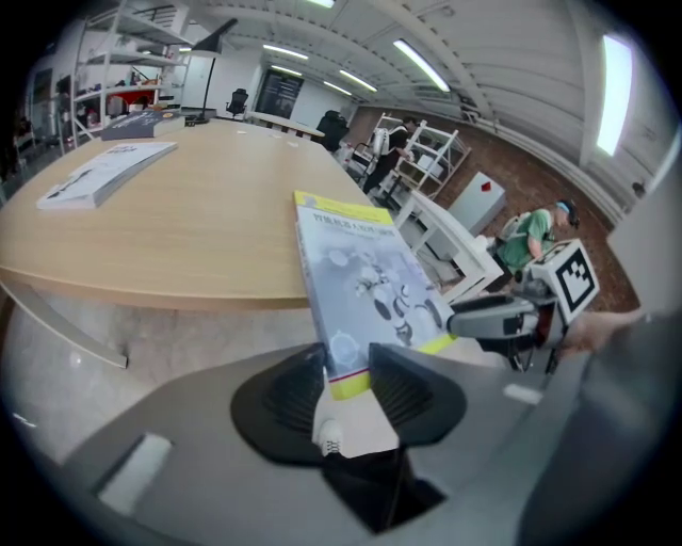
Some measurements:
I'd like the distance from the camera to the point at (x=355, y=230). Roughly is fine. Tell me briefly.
Close to 23 centimeters.
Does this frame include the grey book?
Yes
